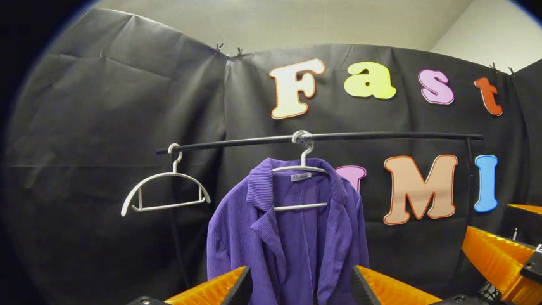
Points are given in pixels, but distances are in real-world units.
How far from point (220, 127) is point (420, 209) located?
3.062 feet

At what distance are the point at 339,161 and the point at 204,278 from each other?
2.590 feet

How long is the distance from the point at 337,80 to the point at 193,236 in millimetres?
953

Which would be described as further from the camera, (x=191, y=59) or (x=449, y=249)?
(x=191, y=59)

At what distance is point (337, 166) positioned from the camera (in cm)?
72.7

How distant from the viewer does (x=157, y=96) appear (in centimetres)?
64.5

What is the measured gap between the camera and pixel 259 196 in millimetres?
345

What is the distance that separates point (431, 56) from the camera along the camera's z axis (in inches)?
26.91

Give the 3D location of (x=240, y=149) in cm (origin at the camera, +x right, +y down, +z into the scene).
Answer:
(-13.3, -1.4, 88.3)

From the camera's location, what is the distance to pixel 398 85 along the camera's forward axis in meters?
0.71

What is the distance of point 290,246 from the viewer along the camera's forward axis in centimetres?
41.6

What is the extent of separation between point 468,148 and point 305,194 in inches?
18.57

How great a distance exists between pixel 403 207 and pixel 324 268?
0.41 meters

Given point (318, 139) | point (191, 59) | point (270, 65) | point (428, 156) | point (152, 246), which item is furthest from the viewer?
point (270, 65)

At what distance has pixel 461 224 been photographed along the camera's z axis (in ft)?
1.61

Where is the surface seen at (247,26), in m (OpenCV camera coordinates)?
(-0.205, -1.010, 1.171)

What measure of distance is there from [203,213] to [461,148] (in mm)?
1125

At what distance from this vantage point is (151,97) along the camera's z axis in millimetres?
616

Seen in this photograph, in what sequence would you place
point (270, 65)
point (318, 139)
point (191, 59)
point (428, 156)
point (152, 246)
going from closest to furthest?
point (318, 139), point (152, 246), point (428, 156), point (191, 59), point (270, 65)

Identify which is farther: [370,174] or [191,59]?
[191,59]

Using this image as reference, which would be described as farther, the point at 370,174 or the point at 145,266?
the point at 370,174

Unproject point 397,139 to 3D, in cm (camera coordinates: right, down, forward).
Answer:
(47.3, -6.8, 65.6)

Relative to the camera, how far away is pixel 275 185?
0.43 metres
